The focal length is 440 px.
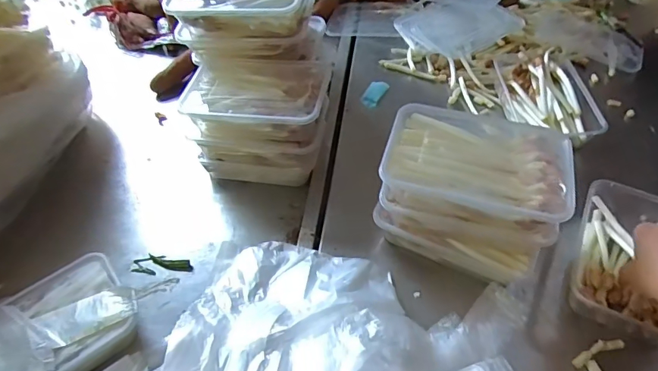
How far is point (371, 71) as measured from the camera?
0.73 metres

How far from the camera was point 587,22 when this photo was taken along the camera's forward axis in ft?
2.61

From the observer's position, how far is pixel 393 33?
794mm

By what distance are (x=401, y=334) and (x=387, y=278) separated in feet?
0.27

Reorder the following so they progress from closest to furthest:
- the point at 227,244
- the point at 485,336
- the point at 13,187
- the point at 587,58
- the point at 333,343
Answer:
the point at 333,343, the point at 485,336, the point at 227,244, the point at 13,187, the point at 587,58

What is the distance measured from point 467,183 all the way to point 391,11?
56.8 centimetres

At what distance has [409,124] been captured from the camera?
17.91 inches

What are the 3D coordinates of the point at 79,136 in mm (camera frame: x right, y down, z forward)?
(-404, -80, 711)

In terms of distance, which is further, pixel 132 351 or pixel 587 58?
pixel 587 58

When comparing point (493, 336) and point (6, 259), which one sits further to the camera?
point (6, 259)

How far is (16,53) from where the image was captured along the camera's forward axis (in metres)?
0.57

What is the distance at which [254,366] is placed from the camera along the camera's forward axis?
0.38 metres

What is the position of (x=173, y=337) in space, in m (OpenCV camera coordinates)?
(-0.137, 0.134, 0.388)

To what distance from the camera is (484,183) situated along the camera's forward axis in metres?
0.40

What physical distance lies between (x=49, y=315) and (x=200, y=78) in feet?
1.03

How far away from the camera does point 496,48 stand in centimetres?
74.7

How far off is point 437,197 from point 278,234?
21.8 centimetres

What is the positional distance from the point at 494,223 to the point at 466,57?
15.71 inches

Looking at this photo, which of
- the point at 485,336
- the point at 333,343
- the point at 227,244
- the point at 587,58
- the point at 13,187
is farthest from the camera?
the point at 587,58

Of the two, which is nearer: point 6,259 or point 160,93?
point 6,259

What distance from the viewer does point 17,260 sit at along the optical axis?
22.27 inches

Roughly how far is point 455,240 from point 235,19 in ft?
1.17

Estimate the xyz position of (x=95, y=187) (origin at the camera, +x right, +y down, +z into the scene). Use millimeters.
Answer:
(-385, 3, 721)
